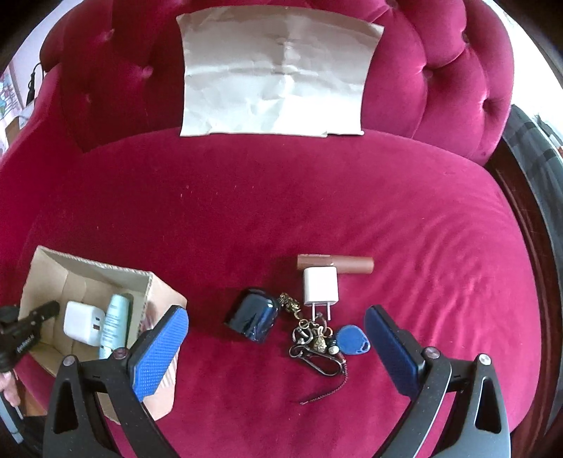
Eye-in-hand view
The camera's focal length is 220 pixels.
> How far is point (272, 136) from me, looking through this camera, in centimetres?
31
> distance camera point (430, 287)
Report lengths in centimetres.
19
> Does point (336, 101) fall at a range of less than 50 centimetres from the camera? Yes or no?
yes
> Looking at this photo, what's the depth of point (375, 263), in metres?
0.21
